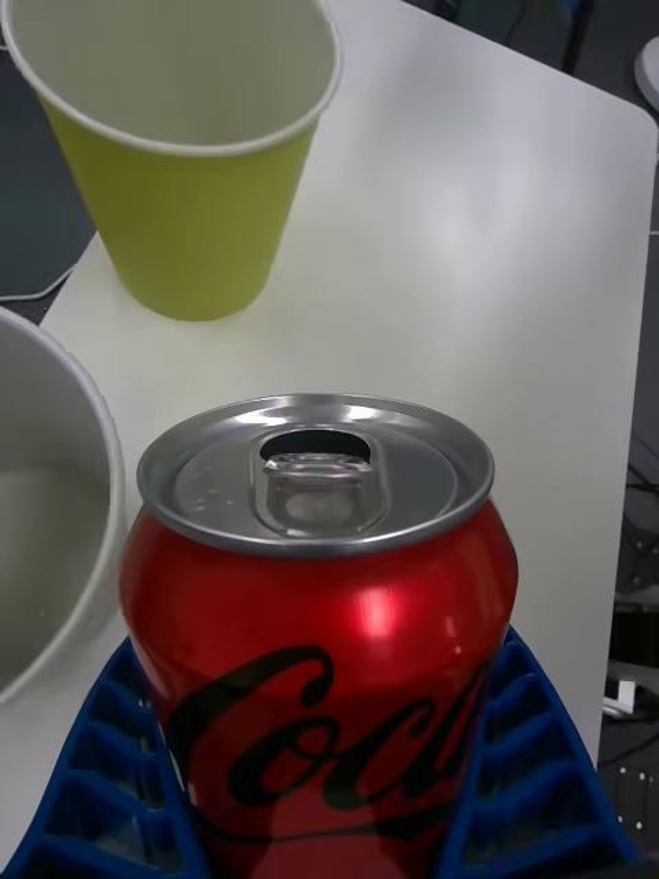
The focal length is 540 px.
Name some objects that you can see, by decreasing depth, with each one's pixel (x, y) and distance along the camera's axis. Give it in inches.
yellow-green paper cup: [184, 129], 19.8 in
white paper cup: [62, 506], 17.4 in

